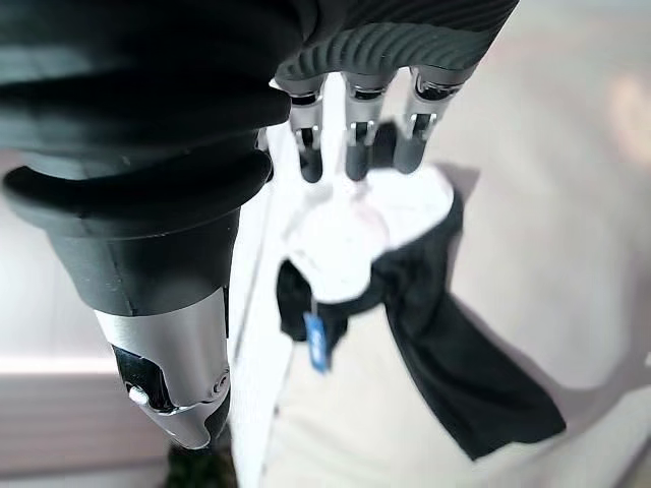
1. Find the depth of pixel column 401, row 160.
163 mm
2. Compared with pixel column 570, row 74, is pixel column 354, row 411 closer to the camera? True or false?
False
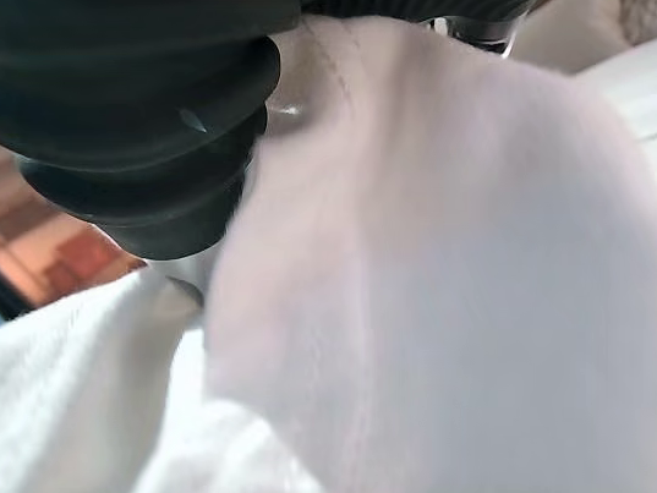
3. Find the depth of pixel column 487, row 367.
65 mm
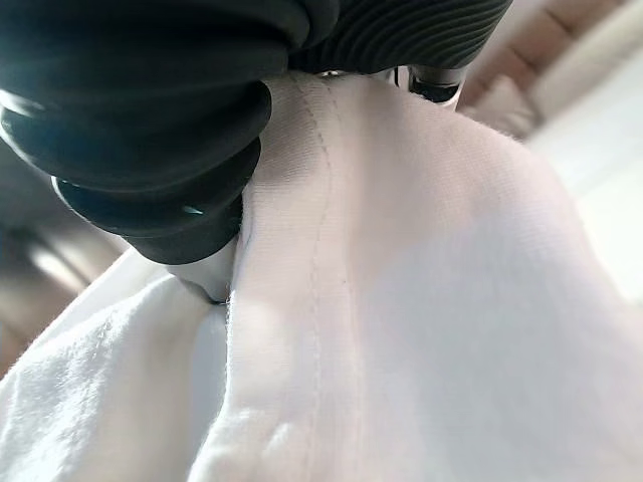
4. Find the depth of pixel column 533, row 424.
67 mm
